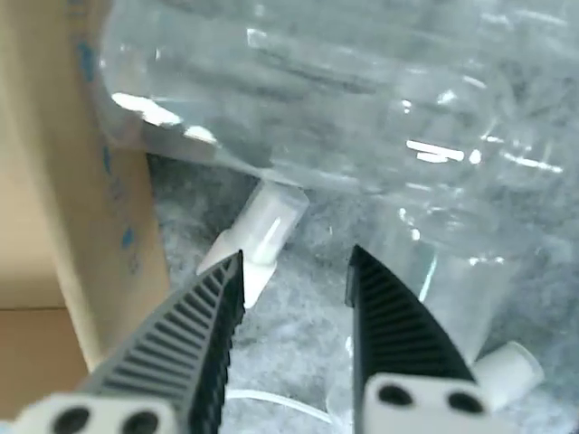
Question: depth of the spot at pixel (424, 353)
Answer: About 8.9 cm

Question: I need to know: is the spot at pixel (573, 231) nearer the camera than the spot at pixel (490, 364) is?
Answer: Yes

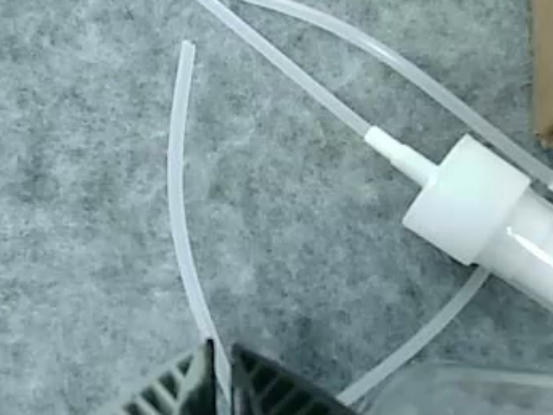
Question: depth of the spot at pixel (209, 39)
Answer: About 19.1 cm

